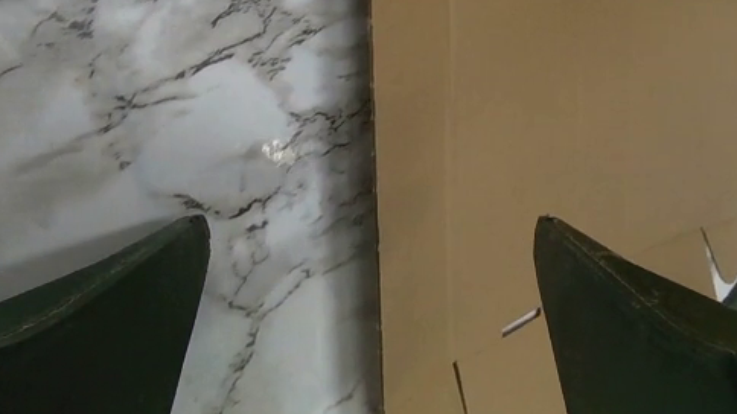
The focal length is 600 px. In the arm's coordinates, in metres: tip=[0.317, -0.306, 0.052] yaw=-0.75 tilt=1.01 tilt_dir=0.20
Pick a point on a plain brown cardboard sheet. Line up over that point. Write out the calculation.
Plain brown cardboard sheet: at (564, 5)
Going straight down, the gripper lands at: (289, 210)
Error right in the picture ≈ 0.136 m
Error up in the picture ≈ 0.070 m
Picture right, in the arm's axes = (cos(yaw), sin(yaw)) = (cos(-0.75), sin(-0.75)) = (0.732, -0.682)
Picture up, in the arm's axes = (-sin(yaw), cos(yaw)) = (0.682, 0.732)
Move = error right * picture right + error up * picture up = 0.136 * (0.732, -0.682) + 0.070 * (0.682, 0.732) = (0.147, -0.042) m
New position = tip + move = (0.317, -0.306) + (0.147, -0.042) = (0.464, -0.348) m
Length of the move = sqrt(0.147^2 + (-0.042)^2) = 0.153 m
Lined up before the move (within 0.02 m)? 0.153 >= 0.02, so no
